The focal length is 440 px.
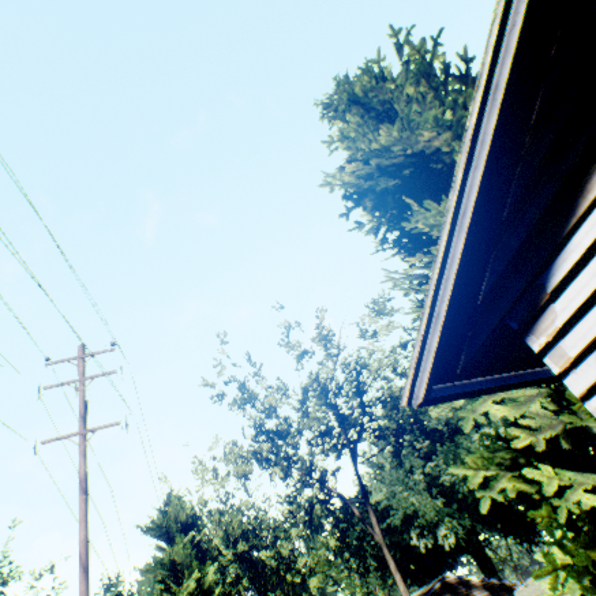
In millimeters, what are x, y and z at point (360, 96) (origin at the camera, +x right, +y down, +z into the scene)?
(2147, -7204, 15936)

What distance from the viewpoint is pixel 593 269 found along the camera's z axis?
3693 mm

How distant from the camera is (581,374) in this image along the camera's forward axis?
3.85 metres

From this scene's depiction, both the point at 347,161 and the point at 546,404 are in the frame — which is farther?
the point at 347,161

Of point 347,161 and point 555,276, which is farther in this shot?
point 347,161

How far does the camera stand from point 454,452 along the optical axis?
41939 mm

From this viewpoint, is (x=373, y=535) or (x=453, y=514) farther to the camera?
(x=453, y=514)

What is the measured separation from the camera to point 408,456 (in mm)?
49854

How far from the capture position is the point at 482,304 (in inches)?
185

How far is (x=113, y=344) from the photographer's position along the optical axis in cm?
1282

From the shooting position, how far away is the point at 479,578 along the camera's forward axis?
36.4 metres

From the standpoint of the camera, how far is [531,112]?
13.2ft

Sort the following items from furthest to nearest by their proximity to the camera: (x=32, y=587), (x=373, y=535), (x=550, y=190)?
(x=32, y=587) > (x=373, y=535) > (x=550, y=190)

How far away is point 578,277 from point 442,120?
1053 centimetres

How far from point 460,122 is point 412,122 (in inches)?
58.2

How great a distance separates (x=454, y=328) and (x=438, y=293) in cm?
53

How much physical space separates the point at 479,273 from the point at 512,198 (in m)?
0.76

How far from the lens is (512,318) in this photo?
173 inches

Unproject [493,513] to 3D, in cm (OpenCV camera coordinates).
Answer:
(1817, 2041, 4380)

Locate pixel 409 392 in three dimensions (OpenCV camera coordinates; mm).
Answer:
(1189, 1025, 4935)

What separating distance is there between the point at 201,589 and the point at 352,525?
11.1m

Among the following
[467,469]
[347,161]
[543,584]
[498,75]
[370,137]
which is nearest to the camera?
[498,75]

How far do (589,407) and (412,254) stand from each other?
12.0 meters
